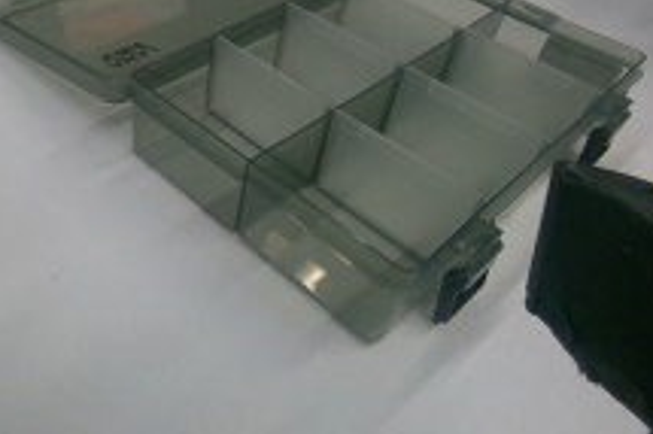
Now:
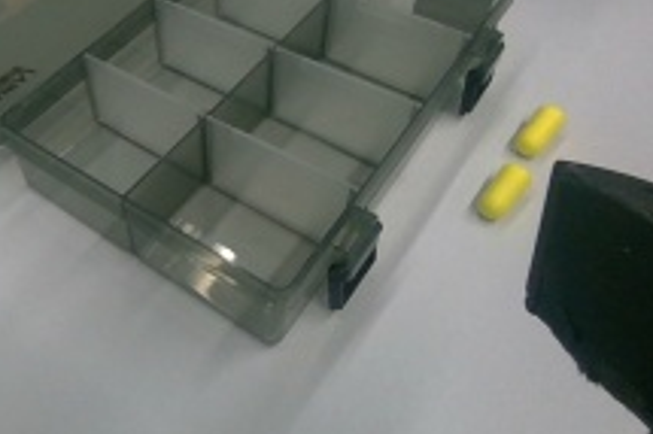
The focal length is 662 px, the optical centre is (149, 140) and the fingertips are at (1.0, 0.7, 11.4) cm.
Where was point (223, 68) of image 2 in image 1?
[344, 80]
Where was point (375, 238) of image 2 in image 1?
[493, 256]
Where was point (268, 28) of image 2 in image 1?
[398, 50]
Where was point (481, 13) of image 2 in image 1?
[607, 81]
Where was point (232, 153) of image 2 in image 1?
[352, 152]
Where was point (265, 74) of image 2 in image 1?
[389, 91]
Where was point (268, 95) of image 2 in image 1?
[385, 115]
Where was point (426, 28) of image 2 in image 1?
[556, 78]
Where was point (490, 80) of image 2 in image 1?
[609, 146]
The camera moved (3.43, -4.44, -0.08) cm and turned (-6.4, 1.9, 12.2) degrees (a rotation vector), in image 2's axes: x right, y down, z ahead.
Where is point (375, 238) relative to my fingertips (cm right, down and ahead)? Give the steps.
Match in image 1: (493, 256)
Lens distortion: small
Without the rotation = (493, 256) rotated by (6.4, -1.9, -12.2) degrees = (472, 109)
Disparity in y = 109 − 238 = -129 px
Pixels from centre = 109 − 140 = -31 px
Depth = (focal length × move down − pixels from centre × move ahead) ÷ disparity = (662 × (-4.44) − (-31) × (-0.08)) ÷ (-129) = (-2939.28 − 2.48) ÷ (-129) = -2941.76 ÷ (-129) = 22.8 cm
Right of the camera = (x − centre x) × depth ÷ focal length = (375 − 149) × 22.8 ÷ 662 = 7.8 cm
Down from the camera = (y − centre y) × depth ÷ focal length = (238 − 140) × 22.8 ÷ 662 = 3.4 cm
Offset = (right, down, depth) − fingertips = (7.8, 3.4, 22.8) − (1.0, 0.7, 11.4) = (6.8, 2.7, 11.4) cm
Between the fingers? no
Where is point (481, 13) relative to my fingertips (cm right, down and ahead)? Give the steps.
Match in image 1: (607, 81)
Lens distortion: small
Without the rotation = (607, 81) rotated by (6.4, -1.9, -12.2) degrees = (555, -86)
Disparity in y = -86 − 13 = -99 px
Pixels from centre = -86 − 140 = -226 px
Depth = (focal length × move down − pixels from centre × move ahead) ÷ disparity = (662 × (-4.44) − (-226) × (-0.08)) ÷ (-99) = (-2939.28 − 18.08) ÷ (-99) = -2957.36 ÷ (-99) = 29.9 cm
Right of the camera = (x − centre x) × depth ÷ focal length = (481 − 149) × 29.9 ÷ 662 = 15.0 cm
Down from the camera = (y − centre y) × depth ÷ focal length = (13 − 140) × 29.9 ÷ 662 = -5.7 cm
Offset = (right, down, depth) − fingertips = (15.0, -5.7, 29.9) − (1.0, 0.7, 11.4) = (14.0, -6.4, 18.5) cm
Between the fingers? no
